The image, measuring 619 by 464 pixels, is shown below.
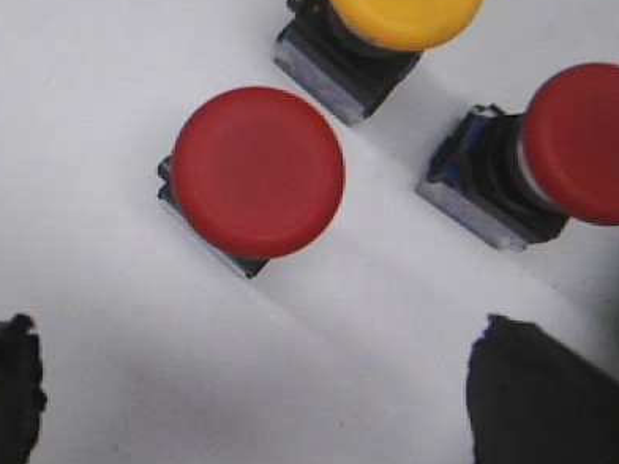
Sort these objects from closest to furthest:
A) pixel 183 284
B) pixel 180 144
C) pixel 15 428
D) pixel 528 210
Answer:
pixel 15 428 → pixel 180 144 → pixel 528 210 → pixel 183 284

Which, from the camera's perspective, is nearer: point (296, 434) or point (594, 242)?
point (296, 434)

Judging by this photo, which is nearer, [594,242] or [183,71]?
[183,71]

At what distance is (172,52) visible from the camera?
24.3 centimetres

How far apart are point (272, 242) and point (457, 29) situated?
0.218 feet

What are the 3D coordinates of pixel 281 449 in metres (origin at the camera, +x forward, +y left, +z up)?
(0.238, 0.009, -0.065)

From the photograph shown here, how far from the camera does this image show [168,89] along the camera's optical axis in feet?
0.791

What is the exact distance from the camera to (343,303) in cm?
24.6

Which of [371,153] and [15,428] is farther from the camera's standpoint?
[371,153]

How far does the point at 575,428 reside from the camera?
9.0 cm

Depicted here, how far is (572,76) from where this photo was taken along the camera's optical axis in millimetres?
186

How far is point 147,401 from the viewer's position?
0.759 feet

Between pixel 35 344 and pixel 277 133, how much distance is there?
3.00 inches

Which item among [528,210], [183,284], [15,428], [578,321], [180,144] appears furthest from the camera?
[578,321]

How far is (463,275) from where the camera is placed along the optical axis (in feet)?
0.835

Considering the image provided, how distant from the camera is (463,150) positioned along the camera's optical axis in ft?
0.747

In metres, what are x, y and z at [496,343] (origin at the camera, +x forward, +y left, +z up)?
(0.112, -0.026, -0.015)

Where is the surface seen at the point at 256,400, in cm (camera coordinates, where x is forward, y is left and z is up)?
(23.8, 1.6, -5.1)

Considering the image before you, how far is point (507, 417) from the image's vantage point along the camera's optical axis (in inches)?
4.27

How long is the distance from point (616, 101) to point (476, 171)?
44 millimetres

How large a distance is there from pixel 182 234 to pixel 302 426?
6.9cm

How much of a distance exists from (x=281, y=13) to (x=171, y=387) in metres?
0.124

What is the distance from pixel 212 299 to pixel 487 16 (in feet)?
0.434
